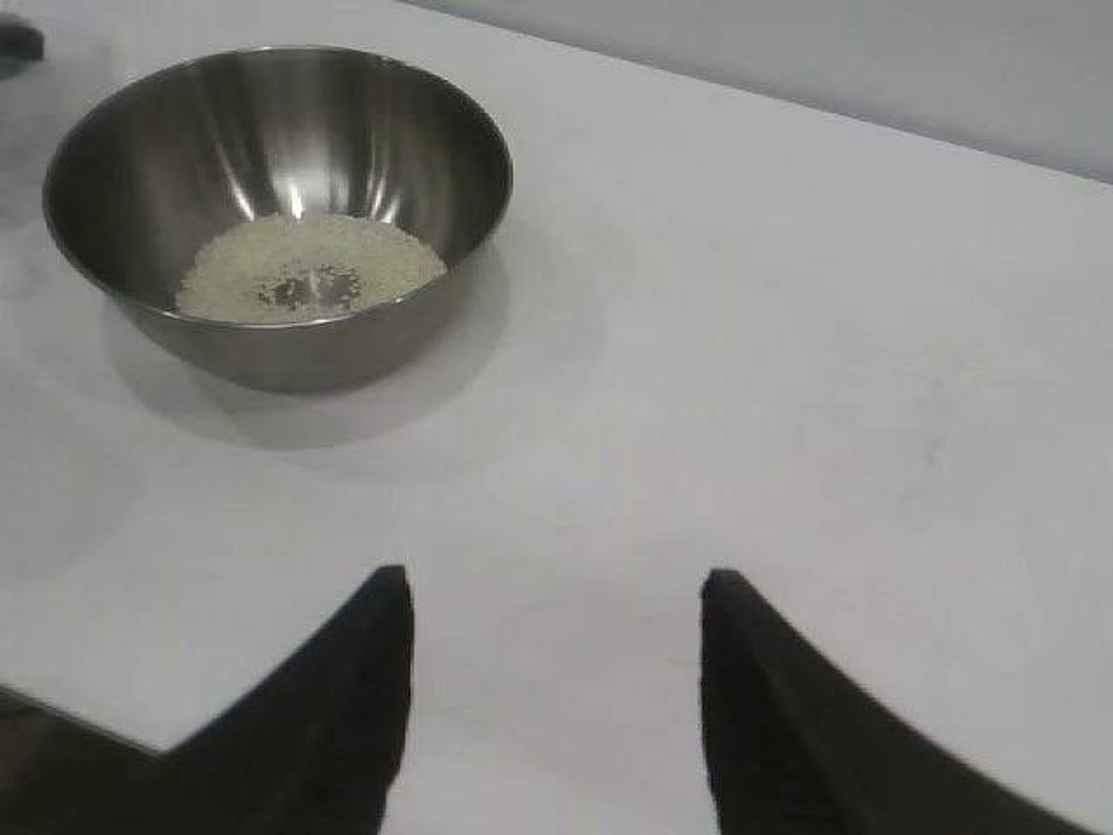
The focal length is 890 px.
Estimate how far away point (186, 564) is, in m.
0.399
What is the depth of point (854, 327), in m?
0.527
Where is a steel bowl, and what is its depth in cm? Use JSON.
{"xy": [226, 140], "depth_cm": 51.0}
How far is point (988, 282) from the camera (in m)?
0.561
